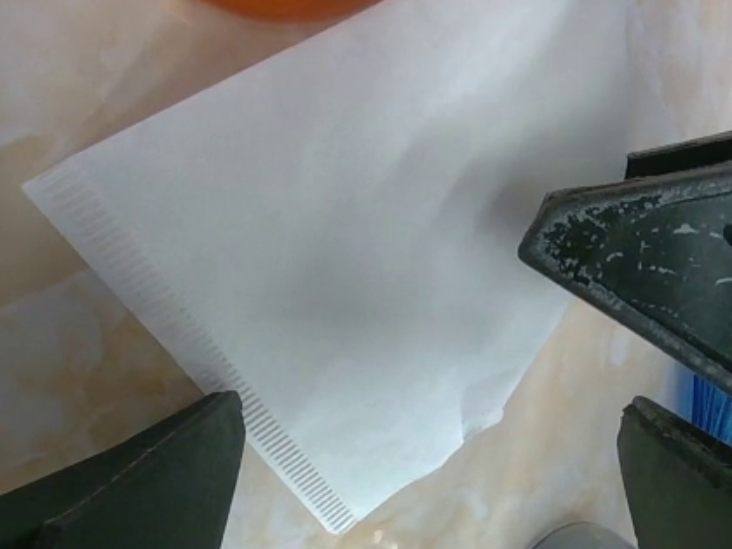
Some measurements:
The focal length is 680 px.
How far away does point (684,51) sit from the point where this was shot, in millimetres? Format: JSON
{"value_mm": 248}
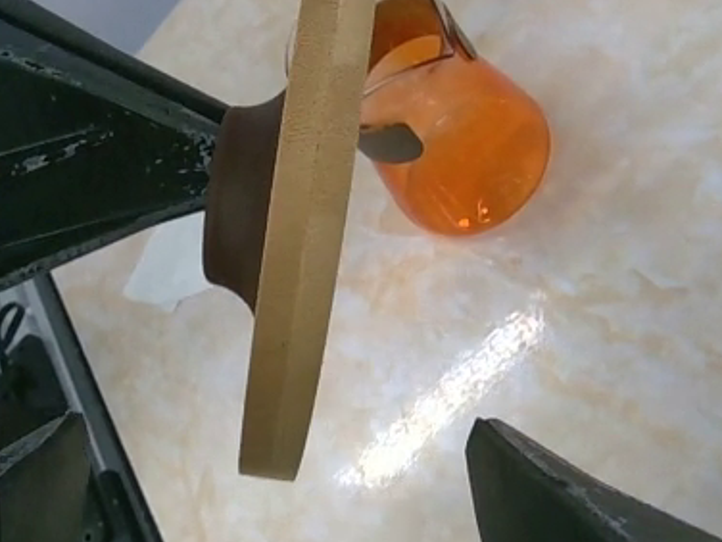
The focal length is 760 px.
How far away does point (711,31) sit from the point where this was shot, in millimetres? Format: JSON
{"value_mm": 388}
